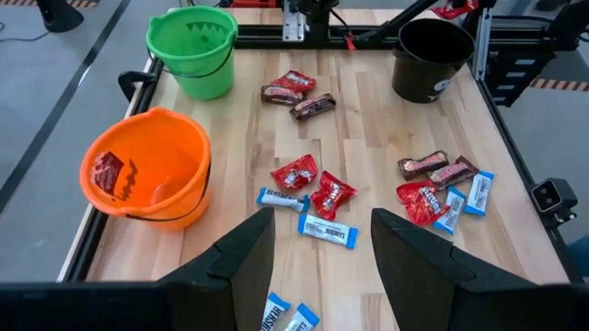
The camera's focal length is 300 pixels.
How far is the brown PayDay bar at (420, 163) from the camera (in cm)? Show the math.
Physical size ~ 9.2 cm
Opposite edges: (400, 171), (446, 155)
Size in the image = sqrt((446 - 400)**2 + (171 - 155)**2) = 49 px
Depth = focal length * physical size / size in the image = 300 * 9.2 / 49 = 56.3 cm
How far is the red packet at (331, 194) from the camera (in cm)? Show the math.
Physical size ~ 6.8 cm
Opposite edges: (319, 214), (340, 181)
Size in the image = sqrt((340 - 319)**2 + (214 - 181)**2) = 39 px
Depth = focal length * physical size / size in the image = 300 * 6.8 / 39 = 52.3 cm
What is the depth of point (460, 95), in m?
0.658
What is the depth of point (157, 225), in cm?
45.8
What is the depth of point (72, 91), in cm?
181.9
